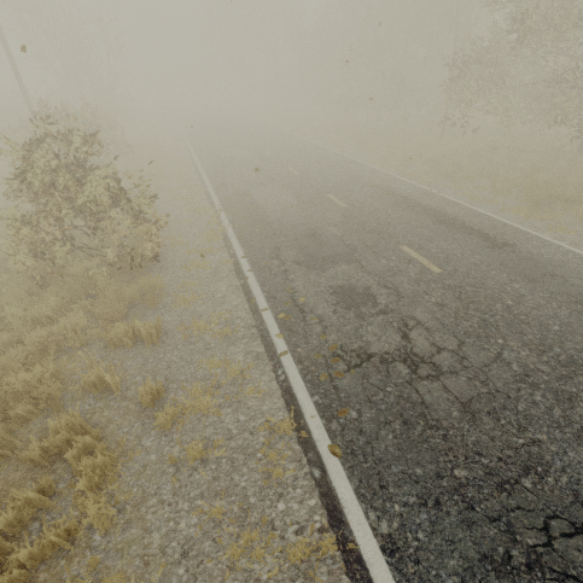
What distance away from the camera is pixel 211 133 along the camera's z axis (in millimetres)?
29578

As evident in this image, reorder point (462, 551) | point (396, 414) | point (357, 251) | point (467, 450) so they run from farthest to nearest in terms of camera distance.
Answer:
point (357, 251), point (396, 414), point (467, 450), point (462, 551)

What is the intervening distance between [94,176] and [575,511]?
9.22 metres

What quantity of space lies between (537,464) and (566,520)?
0.60 metres

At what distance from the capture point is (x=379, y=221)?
10.6 meters

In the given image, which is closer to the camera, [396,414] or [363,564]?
[363,564]

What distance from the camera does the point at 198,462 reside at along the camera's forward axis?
4.58 metres

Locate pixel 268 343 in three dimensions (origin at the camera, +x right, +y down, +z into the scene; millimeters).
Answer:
(-365, 866, 6380)

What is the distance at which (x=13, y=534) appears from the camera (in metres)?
3.99

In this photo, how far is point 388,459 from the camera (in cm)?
417

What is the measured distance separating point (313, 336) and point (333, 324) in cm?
46

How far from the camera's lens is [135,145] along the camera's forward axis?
24.6m

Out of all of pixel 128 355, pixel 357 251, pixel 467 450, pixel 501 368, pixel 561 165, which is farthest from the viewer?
pixel 561 165

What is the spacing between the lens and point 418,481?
390 centimetres

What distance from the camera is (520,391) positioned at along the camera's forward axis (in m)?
4.77

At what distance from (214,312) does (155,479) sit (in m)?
3.61

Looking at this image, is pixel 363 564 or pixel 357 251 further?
pixel 357 251

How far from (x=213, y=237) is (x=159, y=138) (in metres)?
23.1

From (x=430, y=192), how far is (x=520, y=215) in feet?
10.2

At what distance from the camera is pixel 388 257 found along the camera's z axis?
8.56 m

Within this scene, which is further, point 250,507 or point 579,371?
point 579,371

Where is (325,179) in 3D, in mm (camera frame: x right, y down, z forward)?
(1358, -4366, 15238)
